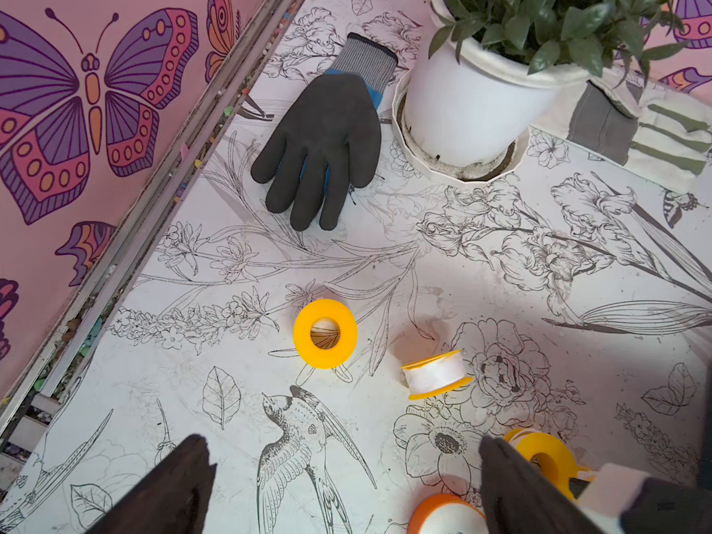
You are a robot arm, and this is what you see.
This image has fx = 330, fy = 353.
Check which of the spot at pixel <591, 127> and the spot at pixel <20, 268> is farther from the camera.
spot at pixel <591, 127>

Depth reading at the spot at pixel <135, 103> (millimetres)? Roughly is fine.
339

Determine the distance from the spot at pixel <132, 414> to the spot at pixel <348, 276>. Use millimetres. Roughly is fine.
226

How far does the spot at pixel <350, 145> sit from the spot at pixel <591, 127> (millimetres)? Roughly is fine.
313

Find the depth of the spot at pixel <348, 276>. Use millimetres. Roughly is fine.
339

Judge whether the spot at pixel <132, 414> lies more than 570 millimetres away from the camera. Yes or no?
no

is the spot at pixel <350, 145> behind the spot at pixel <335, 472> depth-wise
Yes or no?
yes

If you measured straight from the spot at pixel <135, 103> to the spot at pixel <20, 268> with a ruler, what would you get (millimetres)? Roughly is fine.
184

